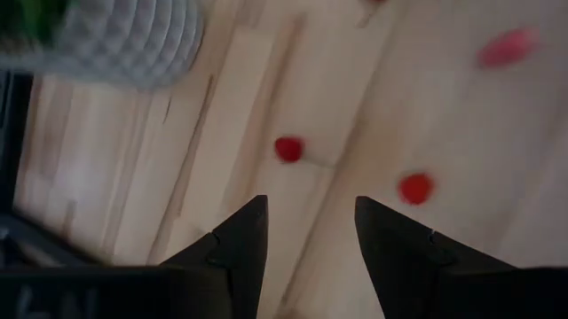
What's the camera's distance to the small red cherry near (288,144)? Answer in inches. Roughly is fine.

10 inches

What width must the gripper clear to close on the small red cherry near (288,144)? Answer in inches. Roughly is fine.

1 inch

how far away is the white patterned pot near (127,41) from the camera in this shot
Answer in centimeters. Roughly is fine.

21 centimeters

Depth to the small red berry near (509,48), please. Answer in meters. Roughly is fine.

0.19 meters

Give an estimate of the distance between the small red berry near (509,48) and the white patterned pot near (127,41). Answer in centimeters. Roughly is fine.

27 centimeters

